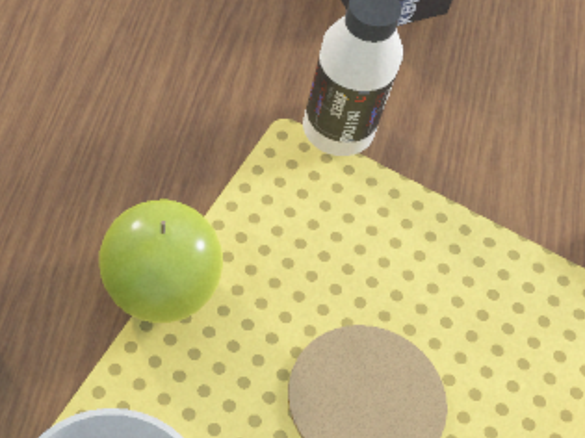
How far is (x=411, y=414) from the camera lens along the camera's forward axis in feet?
1.819

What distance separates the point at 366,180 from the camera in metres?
0.639

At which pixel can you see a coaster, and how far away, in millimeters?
(366,401), 554 millimeters

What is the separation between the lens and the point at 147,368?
1.803 feet

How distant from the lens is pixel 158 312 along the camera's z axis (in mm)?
528

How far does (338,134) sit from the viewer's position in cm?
62.8
